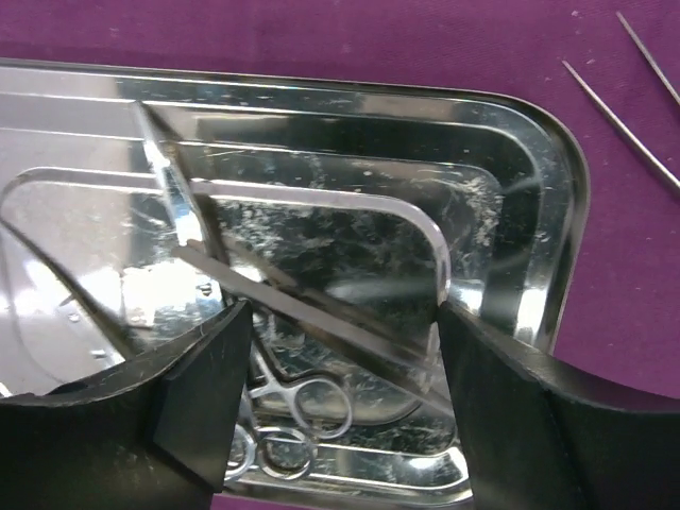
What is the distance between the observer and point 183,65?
0.13 metres

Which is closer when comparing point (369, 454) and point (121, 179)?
point (121, 179)

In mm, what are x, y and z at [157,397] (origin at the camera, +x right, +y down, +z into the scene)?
(-30, 21, 65)

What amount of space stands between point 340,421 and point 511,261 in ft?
0.29

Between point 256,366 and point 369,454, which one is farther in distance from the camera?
point 369,454

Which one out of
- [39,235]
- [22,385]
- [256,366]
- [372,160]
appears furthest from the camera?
[22,385]

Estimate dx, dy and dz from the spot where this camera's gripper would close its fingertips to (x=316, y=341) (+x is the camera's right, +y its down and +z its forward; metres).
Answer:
(-0.011, 0.012, 0.008)

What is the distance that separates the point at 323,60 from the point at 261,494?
17.4 cm

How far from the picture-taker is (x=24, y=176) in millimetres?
150

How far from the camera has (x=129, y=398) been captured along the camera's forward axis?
0.209ft

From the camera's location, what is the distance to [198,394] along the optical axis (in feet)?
0.24

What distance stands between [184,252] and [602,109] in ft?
0.47

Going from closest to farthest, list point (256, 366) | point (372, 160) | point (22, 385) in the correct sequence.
point (256, 366), point (372, 160), point (22, 385)

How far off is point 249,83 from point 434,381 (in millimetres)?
106

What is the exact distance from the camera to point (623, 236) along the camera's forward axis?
0.446 ft

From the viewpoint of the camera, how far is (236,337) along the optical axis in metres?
0.10

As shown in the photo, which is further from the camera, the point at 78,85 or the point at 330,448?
the point at 330,448

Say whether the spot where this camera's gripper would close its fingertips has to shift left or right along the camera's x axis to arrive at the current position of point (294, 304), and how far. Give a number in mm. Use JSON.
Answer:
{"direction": "left", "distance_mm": 18}

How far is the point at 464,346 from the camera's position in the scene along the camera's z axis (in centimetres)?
9.9

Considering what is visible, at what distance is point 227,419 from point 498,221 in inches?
3.99

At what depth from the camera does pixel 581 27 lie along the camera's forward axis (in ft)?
0.39

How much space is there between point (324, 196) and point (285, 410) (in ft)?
0.29

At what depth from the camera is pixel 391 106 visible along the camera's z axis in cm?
12.8

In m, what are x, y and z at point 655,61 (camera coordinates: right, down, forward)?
(0.089, -0.058, 0.119)

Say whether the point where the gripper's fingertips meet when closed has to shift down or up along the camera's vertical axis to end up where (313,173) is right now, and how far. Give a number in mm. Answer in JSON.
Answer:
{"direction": "up", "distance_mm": 47}

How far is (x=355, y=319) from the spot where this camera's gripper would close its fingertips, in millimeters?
7

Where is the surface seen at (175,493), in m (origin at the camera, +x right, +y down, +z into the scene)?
(-0.029, 0.039, 0.069)
